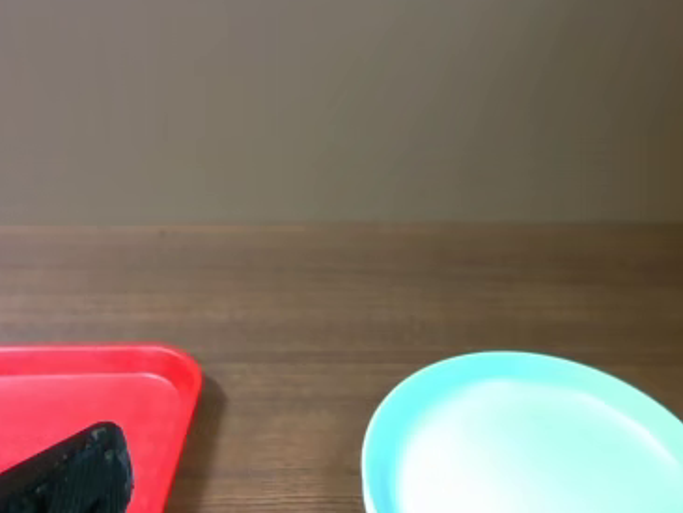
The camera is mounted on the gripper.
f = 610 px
The distance separating the plates at (538, 456) from the fingertips is 266 mm.
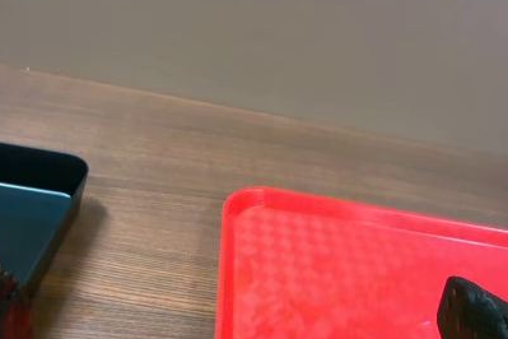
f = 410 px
The distance separating the tray at (360, 268) from the fingertips is 302 mm.
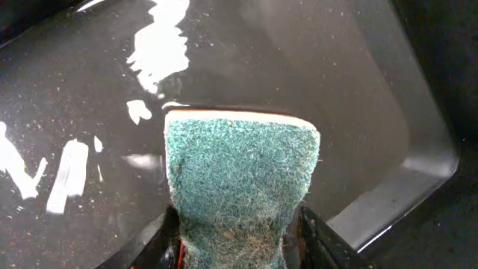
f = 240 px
The distance separating the green sponge at (239, 172) from the fingertips is 21 mm.
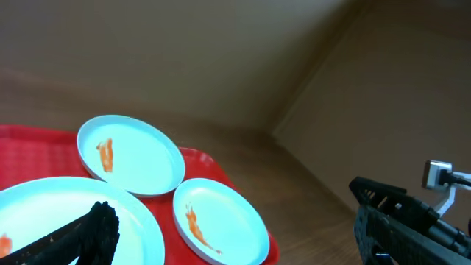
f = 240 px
The distance separating the tray at (33, 143) from the fingertips is 371 mm.
